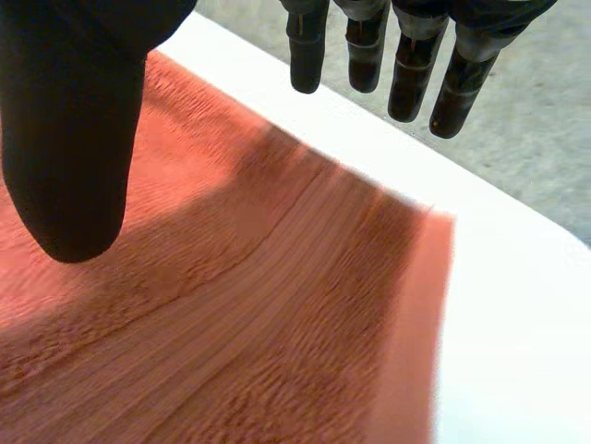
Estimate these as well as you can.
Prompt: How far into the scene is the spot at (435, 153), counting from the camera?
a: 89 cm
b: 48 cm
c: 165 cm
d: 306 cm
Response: b

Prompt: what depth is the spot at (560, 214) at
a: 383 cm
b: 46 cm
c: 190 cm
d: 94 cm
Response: b

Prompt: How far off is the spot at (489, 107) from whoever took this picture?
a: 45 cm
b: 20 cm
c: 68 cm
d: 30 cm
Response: a

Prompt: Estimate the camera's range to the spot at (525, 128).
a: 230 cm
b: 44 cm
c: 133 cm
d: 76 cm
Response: b

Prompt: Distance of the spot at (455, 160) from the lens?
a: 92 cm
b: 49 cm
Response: b

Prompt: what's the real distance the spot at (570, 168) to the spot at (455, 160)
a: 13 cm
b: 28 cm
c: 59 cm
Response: a

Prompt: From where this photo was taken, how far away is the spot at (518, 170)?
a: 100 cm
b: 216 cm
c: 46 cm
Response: c

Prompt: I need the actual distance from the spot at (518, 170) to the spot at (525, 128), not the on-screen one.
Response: 5 cm.

